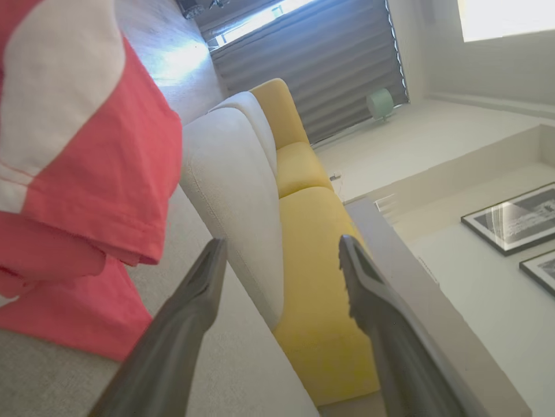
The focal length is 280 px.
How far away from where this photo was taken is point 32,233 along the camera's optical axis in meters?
0.122

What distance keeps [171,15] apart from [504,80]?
2.836 meters

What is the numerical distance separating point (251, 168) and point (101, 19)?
97.3cm

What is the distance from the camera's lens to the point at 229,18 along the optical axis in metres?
3.249

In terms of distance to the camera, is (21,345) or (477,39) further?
(477,39)

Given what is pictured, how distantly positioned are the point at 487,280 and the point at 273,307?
1.220m

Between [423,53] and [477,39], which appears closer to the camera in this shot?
[477,39]

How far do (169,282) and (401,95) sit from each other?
13.445 feet

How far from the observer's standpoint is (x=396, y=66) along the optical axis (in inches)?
139.51

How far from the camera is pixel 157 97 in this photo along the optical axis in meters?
0.194

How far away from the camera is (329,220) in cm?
133.0

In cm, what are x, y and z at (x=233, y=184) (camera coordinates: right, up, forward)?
(-11.8, 6.5, 77.4)

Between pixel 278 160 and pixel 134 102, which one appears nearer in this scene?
pixel 134 102

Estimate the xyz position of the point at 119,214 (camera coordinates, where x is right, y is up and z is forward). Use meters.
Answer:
(-0.079, -0.003, 0.141)

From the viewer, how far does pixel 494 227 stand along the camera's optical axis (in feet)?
5.280

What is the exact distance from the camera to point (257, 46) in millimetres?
3378

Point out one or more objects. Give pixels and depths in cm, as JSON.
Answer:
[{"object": "framed pictures", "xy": [537, 216], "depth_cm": 154.2}]

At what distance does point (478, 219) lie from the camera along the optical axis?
1727 mm
